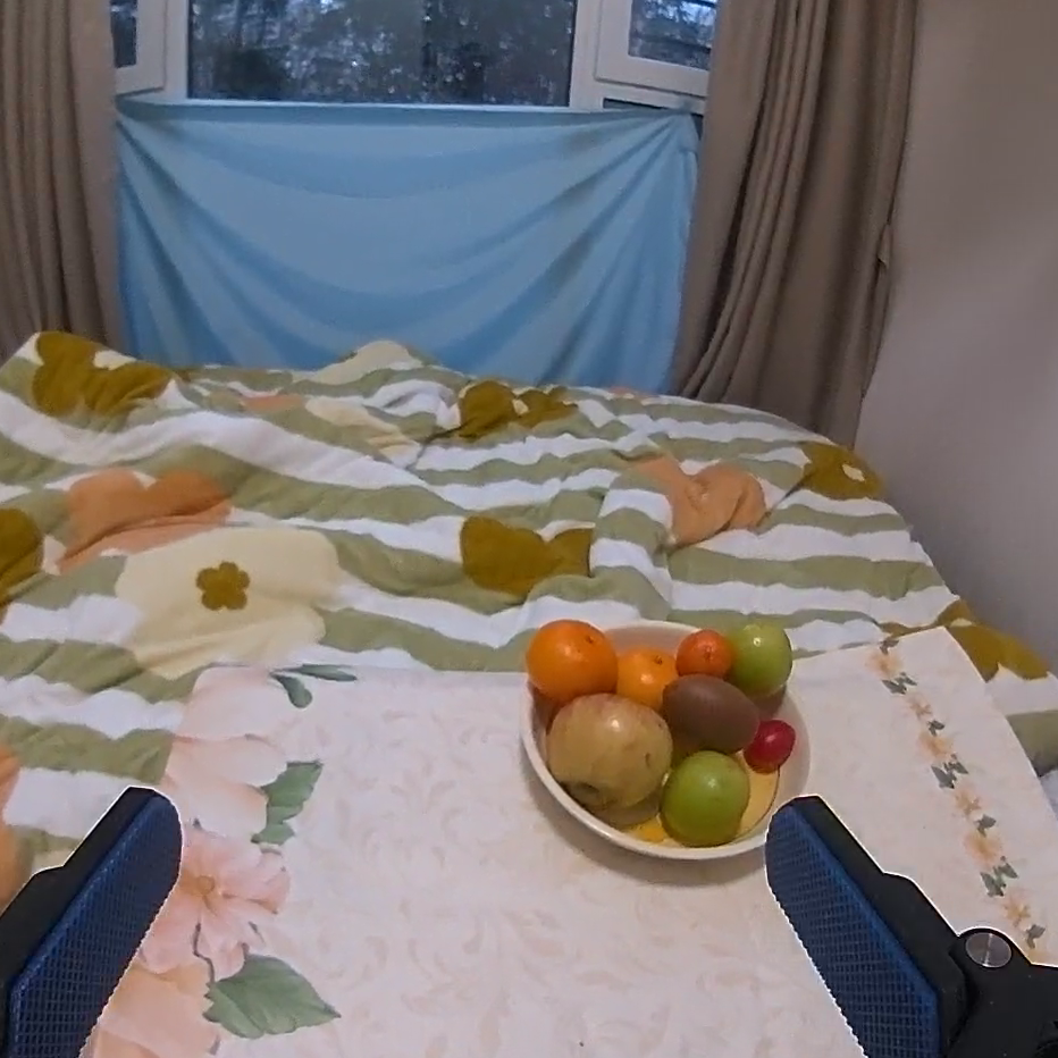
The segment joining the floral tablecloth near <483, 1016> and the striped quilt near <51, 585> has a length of 81.7cm.
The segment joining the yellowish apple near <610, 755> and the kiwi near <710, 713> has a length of 7.2cm.
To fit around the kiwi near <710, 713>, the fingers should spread 4.3cm.
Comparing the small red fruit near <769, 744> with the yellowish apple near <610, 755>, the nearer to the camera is the yellowish apple.
